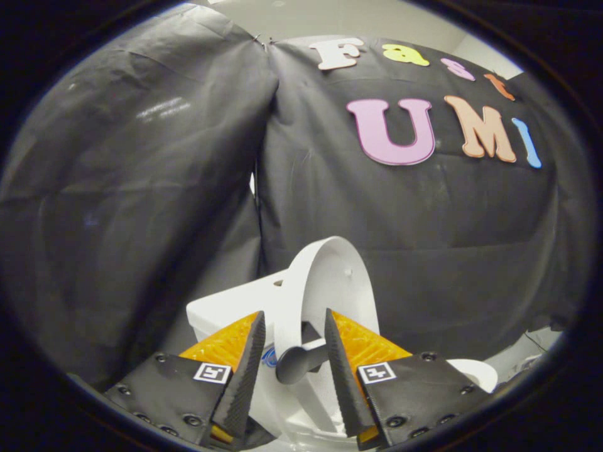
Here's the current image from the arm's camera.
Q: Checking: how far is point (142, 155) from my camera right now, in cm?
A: 28.1 centimeters
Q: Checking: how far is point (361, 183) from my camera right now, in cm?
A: 61.9 centimeters
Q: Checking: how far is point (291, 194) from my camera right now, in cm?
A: 64.8 centimeters
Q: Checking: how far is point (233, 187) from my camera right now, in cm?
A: 54.2 centimeters
